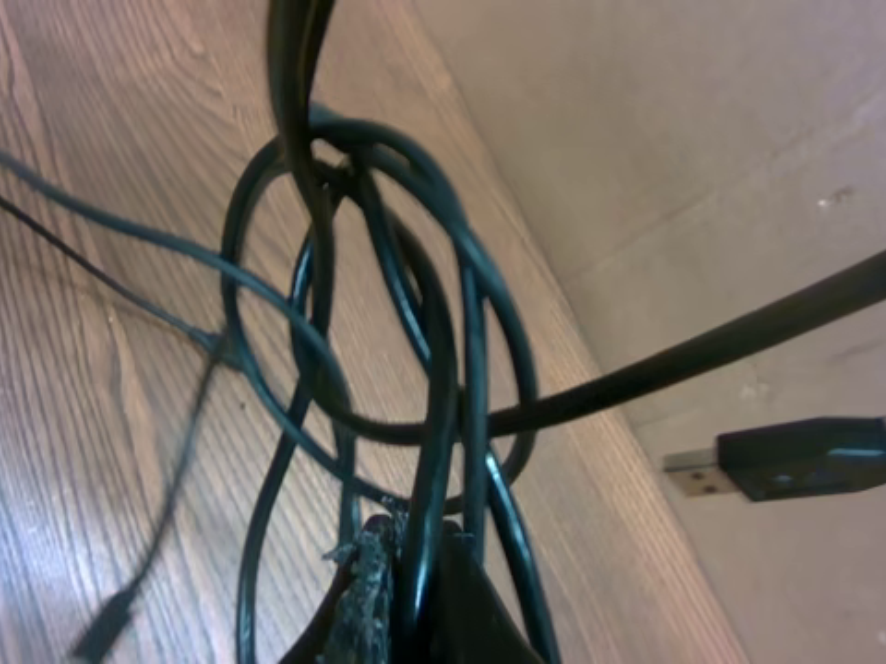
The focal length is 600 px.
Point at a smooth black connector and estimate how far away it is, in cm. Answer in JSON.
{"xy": [827, 454], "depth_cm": 10.4}
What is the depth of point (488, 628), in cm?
6.0
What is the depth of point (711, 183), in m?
0.448
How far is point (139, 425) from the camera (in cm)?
32.6
